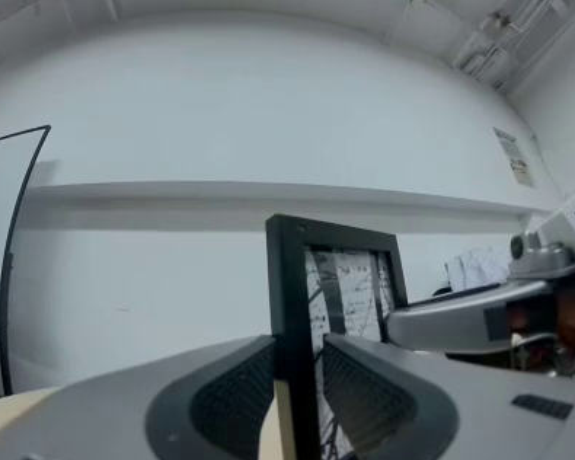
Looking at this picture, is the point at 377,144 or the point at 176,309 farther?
the point at 377,144

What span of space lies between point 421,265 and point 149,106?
1.635m

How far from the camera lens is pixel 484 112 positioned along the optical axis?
1462 mm

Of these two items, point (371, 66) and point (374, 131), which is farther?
point (371, 66)

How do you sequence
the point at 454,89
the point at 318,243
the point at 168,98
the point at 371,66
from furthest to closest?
the point at 454,89 > the point at 371,66 > the point at 168,98 > the point at 318,243

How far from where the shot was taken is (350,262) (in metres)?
0.131

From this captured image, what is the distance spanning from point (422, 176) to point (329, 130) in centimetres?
55.5

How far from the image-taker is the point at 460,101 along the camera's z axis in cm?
142.5

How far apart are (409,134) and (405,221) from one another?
53.2 cm

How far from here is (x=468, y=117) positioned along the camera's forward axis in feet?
4.453

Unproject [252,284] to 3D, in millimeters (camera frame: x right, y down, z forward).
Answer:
(-148, 231, 906)

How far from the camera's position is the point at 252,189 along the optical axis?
0.934 meters

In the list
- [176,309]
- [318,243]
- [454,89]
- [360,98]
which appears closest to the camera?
[318,243]

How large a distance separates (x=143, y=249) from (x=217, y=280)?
37.4 centimetres

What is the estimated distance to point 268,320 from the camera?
867 millimetres

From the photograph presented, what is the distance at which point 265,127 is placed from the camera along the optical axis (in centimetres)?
97.9

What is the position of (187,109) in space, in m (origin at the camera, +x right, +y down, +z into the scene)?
(-0.501, -0.594, 0.960)

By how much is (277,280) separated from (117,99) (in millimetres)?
1462

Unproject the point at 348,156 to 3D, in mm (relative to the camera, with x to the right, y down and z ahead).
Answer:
(290, -353, 992)

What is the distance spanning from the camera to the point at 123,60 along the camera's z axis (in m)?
1.047

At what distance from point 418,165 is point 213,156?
3.428ft

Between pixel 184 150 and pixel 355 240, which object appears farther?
pixel 184 150

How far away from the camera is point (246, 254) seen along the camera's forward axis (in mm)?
943
